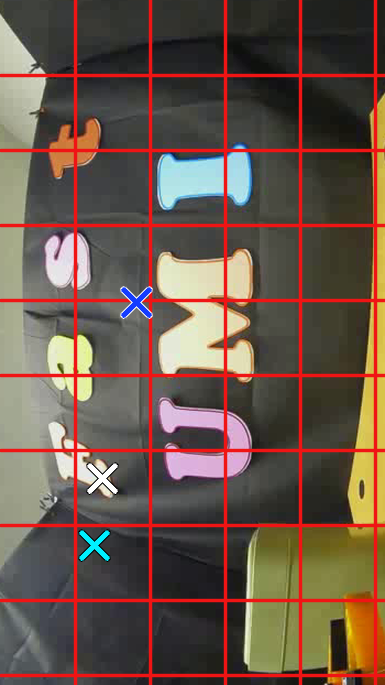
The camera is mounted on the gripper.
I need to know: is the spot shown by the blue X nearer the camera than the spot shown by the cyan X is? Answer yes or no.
Yes.
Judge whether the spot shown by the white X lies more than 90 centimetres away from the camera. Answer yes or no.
Yes.
